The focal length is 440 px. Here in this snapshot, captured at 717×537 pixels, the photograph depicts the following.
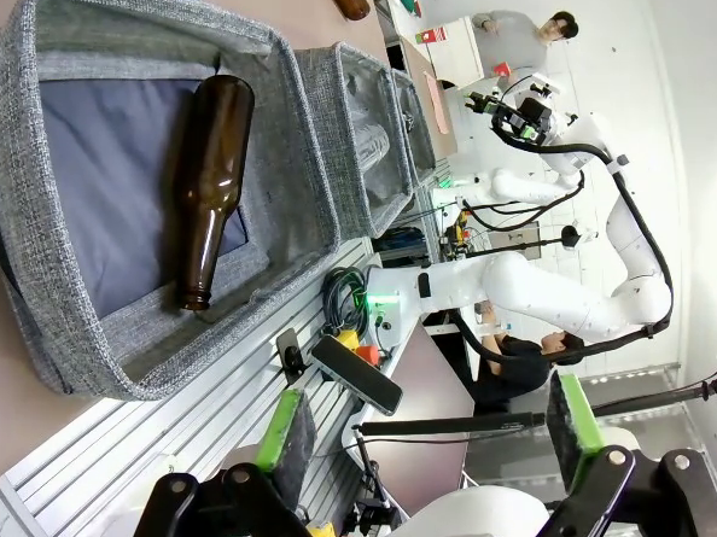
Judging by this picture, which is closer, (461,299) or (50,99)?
(50,99)

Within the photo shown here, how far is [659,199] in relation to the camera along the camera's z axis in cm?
297.6

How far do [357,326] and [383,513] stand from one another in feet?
1.296

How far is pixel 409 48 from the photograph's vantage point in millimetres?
1846

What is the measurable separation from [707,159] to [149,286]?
135.81 inches

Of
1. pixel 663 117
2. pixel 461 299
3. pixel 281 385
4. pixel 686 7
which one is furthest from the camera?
pixel 663 117

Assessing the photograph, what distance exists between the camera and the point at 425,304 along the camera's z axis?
100.1cm

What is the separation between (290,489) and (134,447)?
395 millimetres

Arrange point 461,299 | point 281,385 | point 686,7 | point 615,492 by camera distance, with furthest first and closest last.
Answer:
point 686,7
point 461,299
point 281,385
point 615,492

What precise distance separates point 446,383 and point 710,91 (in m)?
2.714

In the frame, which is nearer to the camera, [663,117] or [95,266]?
[95,266]

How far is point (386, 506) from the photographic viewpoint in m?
0.753

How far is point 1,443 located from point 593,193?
367.6 centimetres

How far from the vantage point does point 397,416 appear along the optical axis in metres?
0.927

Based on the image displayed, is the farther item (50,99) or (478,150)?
(478,150)

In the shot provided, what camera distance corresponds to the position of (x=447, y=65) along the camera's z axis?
252.7cm

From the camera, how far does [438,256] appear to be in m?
2.068

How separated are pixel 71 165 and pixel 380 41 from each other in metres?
0.999

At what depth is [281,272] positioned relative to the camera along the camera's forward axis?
14.55 inches

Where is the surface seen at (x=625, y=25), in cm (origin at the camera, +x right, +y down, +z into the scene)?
(211.6, -193.5, 262.9)

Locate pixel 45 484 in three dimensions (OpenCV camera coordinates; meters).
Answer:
(-0.286, 0.195, 0.290)

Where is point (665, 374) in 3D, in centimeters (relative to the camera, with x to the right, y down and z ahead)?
(294.5, 100.5, 338.1)

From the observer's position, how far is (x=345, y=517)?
2.536 ft
